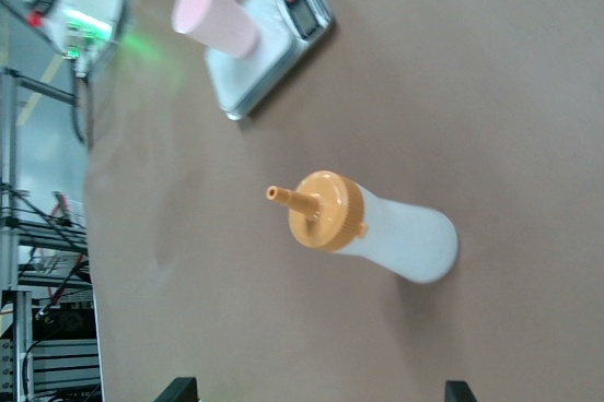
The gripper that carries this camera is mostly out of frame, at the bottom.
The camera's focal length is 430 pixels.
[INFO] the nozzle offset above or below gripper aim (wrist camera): up 6.7 centimeters
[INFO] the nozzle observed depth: 27.1 centimeters
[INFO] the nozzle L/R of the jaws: left
